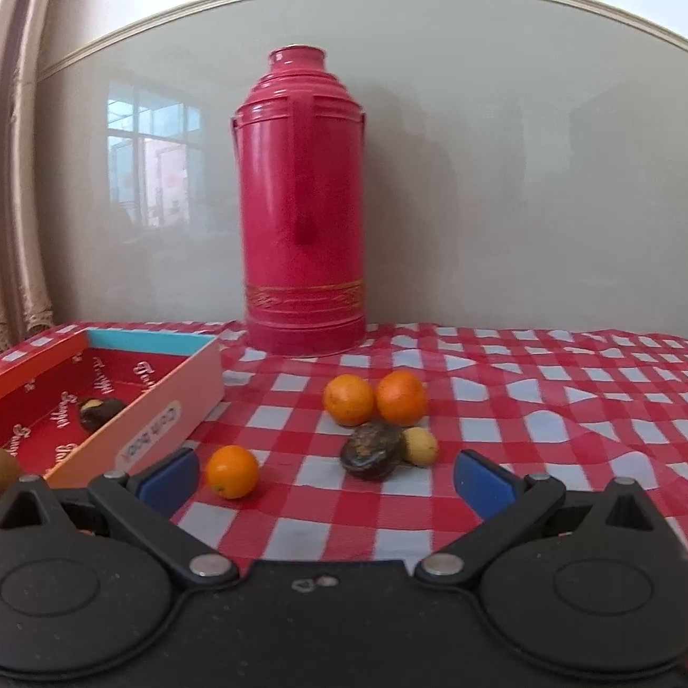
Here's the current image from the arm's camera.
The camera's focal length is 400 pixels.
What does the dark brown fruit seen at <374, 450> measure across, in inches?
1.5 in
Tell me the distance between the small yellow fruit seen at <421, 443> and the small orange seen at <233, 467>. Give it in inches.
4.2 in
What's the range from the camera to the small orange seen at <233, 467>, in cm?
19.8 cm
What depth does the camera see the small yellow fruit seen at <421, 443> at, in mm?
223 mm
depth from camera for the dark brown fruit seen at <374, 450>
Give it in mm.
213 mm
